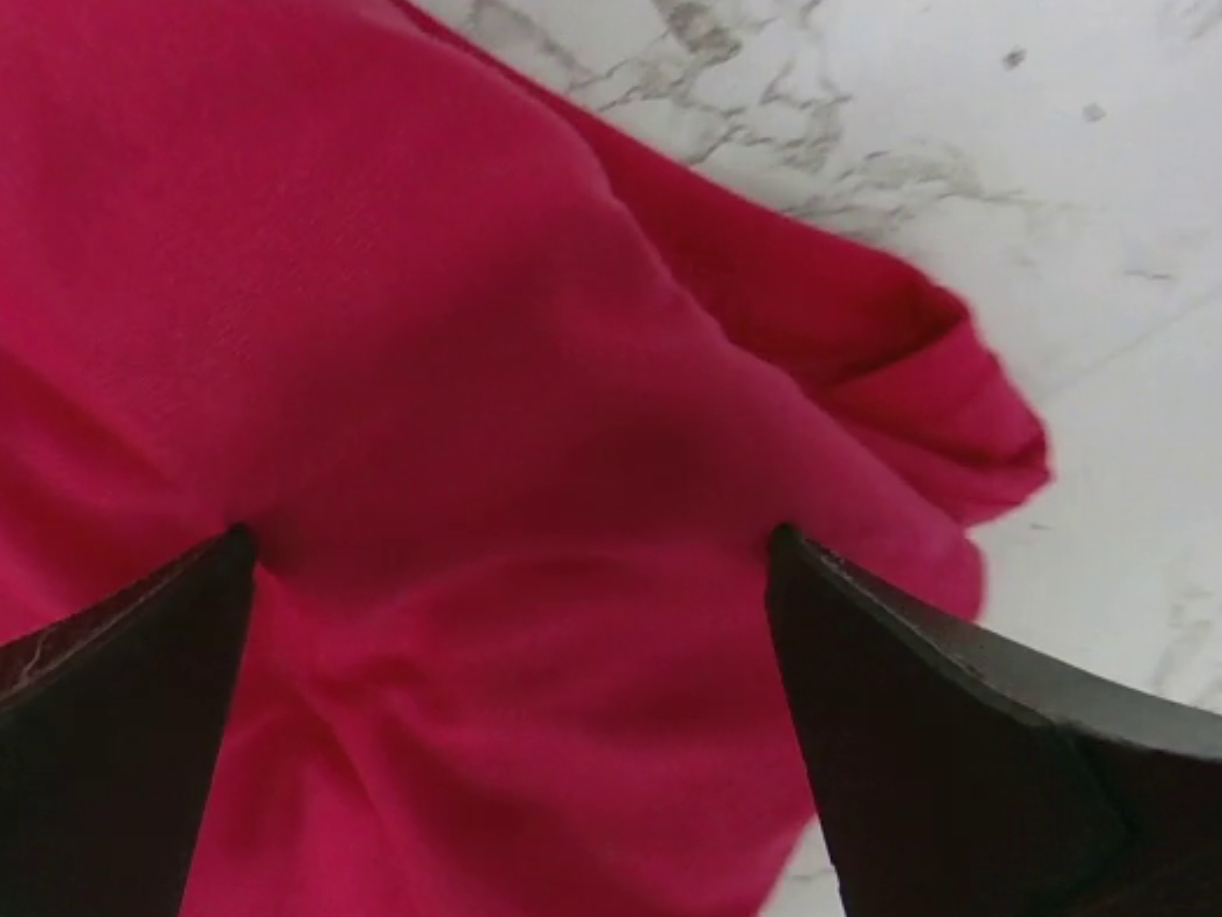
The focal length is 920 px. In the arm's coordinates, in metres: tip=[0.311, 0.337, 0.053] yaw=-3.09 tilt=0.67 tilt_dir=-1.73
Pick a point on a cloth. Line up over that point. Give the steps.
Cloth: pixel (362, 334)
Going straight down, the gripper lands at: (506, 556)
Gap right in the picture ≈ -0.022 m
Gap up in the picture ≈ 0.037 m
Picture right, in the arm's axes = (cos(yaw), sin(yaw)) = (cos(-3.09), sin(-3.09)) = (-0.999, -0.052)
Picture up, in the arm's axes = (-sin(yaw), cos(yaw)) = (0.052, -0.999)
Move = gap right × picture right + gap up × picture up = -0.022 × (-0.999, -0.052) + 0.037 × (0.052, -0.999) = (0.024, -0.036) m
New position = tip + move = (0.311, 0.337) + (0.024, -0.036) = (0.335, 0.301) m
Length of the move = √(0.024² + (-0.036)²) = 0.043 m
Already lined up (within 0.02 m)? 0.043 ≥ 0.02, so no
